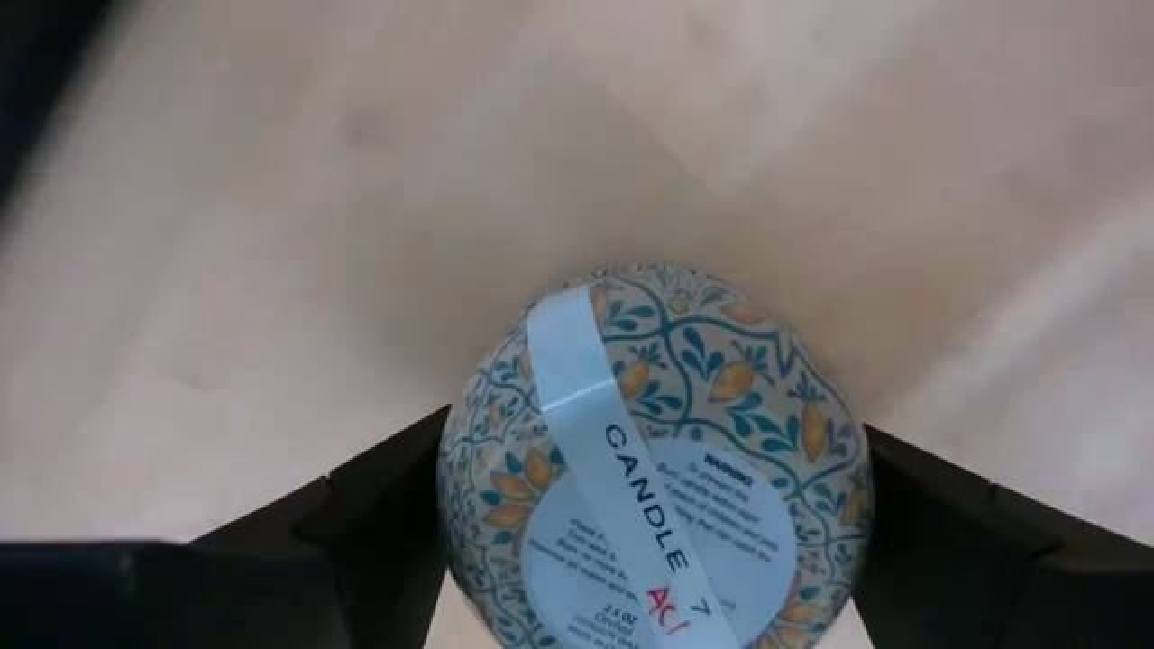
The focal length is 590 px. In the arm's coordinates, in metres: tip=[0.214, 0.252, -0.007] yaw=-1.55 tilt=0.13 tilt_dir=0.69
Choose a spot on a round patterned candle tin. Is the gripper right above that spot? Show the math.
Round patterned candle tin: pixel (751, 431)
Where the gripper would land: (636, 432)
Gap right in the image ≈ 0.013 m
Gap up in the image ≈ 0.016 m
Image right, in the arm's axes = (cos(yaw), sin(yaw)) = (cos(-1.55), sin(-1.55)) = (0.021, -1.000)
Image up, in the arm's axes = (-sin(yaw), cos(yaw)) = (1.000, 0.021)
Move = gap right × image right + gap up × image up = 0.013 × (0.021, -1.000) + 0.016 × (1.000, 0.021) = (0.016, -0.013) m
Target = tip + move = (0.214, 0.252) + (0.016, -0.013) = (0.230, 0.239) m
Distance to move = √(0.016² + (-0.013)²) = 0.021 m
Lined up (within 0.02 m)? 0.021 ≥ 0.02, so no
